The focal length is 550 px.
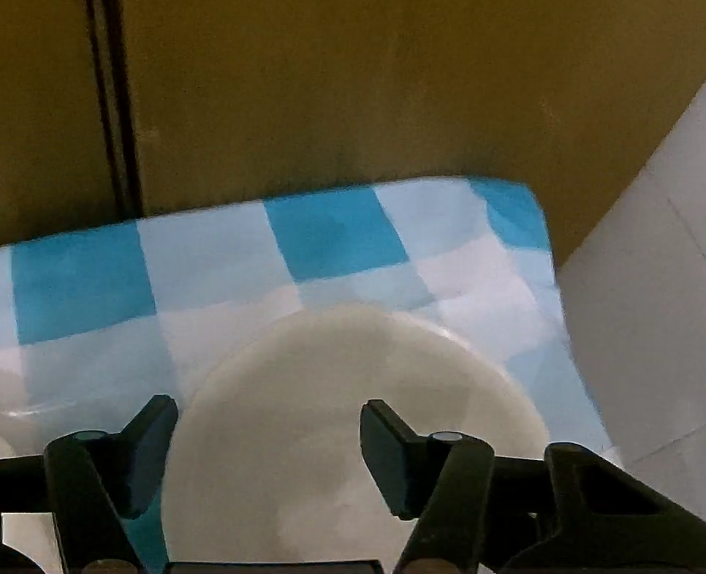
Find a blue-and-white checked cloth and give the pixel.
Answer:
(86,288)

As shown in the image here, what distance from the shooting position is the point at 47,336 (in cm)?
17.7

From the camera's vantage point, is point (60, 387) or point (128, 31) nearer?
point (128, 31)

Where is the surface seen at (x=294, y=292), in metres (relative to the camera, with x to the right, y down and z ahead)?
(-0.023, 0.002, 0.215)

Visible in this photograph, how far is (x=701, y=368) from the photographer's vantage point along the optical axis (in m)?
0.371

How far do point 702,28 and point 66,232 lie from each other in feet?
1.204

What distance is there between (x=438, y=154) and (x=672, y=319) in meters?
0.270

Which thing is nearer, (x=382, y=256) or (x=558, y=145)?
(x=382, y=256)

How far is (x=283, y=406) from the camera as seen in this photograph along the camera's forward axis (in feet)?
0.521

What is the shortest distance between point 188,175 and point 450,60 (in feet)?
0.390

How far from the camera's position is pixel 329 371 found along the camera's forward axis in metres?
0.172

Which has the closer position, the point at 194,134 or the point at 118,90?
the point at 118,90

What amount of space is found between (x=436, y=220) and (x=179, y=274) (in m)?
0.122

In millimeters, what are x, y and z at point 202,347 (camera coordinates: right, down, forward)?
(-54, 22, 192)

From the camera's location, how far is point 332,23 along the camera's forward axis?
0.177 metres

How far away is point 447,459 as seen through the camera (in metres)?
0.098

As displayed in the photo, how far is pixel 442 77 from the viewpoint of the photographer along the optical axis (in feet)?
0.726

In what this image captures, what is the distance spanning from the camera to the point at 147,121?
0.592 feet
